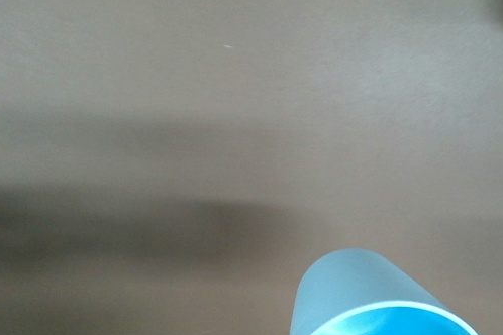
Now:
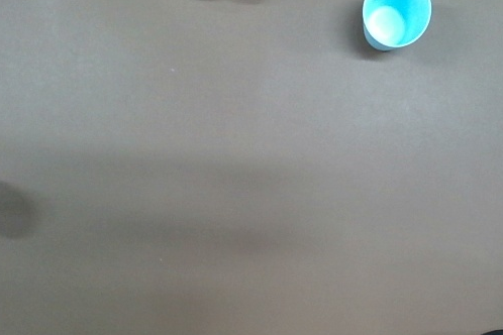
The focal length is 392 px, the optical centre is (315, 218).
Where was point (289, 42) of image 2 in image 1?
[415, 5]
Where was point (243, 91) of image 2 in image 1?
[339, 81]
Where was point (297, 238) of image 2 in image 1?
hidden
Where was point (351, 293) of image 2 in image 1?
out of view
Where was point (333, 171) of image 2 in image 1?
[463, 198]
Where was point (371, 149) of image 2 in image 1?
out of view
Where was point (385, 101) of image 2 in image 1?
out of view
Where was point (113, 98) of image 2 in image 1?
[127, 92]
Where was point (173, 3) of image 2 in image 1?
out of view
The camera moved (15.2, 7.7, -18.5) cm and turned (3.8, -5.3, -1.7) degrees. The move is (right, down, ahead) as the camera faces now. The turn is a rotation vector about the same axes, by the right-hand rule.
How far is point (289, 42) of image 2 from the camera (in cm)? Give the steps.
In image 1: (415, 5)
Lens distortion: small
Corrected for the turn = (415, 5) rotated by (-3.8, 5.3, 1.7) degrees = (457, 36)
Parallax in x = 457 - 289 = 168 px
Pixels from centre = 457 - 315 = 142 px
Depth = (focal length · move right - pixels from centre · move ahead) / parallax = (392 · 15.2 - 142 · (-18.5)) / 168 = (5958.4 - (-2627)) / 168 = 8585.4 / 168 = 51.1 cm
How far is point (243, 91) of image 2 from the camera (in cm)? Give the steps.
In image 1: (339, 81)
Lens distortion: small
Corrected for the turn = (339, 81) rotated by (-3.8, 5.3, 1.7) degrees = (378, 110)
Parallax in x = 378 - 243 = 135 px
Pixels from centre = 378 - 315 = 63 px
Depth = (focal length · move right - pixels from centre · move ahead) / parallax = (392 · 15.2 - 63 · (-18.5)) / 135 = (5958.4 - (-1165.5)) / 135 = 7123.9 / 135 = 52.8 cm
